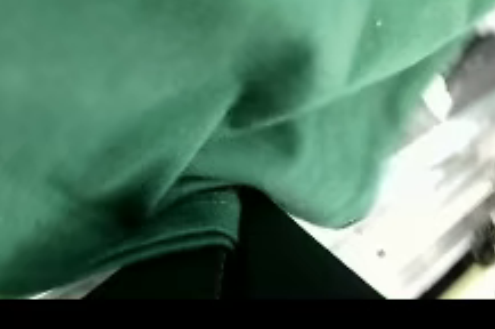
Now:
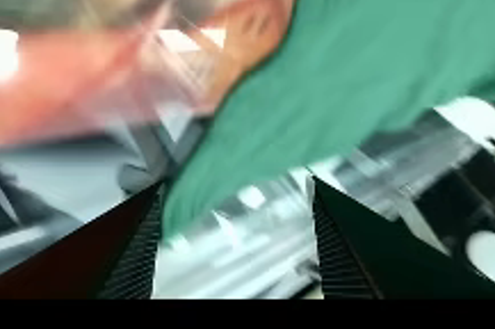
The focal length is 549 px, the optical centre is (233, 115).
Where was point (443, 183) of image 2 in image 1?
out of view
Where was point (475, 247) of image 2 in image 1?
out of view
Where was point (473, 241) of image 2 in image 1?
out of view
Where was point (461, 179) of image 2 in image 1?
out of view
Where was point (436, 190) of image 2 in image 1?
out of view
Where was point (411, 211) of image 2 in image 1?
out of view
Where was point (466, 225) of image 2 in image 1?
out of view
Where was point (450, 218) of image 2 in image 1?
out of view
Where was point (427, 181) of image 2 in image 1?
out of view
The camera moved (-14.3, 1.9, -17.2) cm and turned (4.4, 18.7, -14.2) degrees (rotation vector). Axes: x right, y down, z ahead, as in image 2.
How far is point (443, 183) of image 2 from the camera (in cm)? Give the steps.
Match in image 1: out of view, so can't triangulate
Estimated depth: about 75.0 cm
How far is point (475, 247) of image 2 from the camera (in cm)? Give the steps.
Match in image 1: out of view, so can't triangulate
Estimated depth: about 72.4 cm
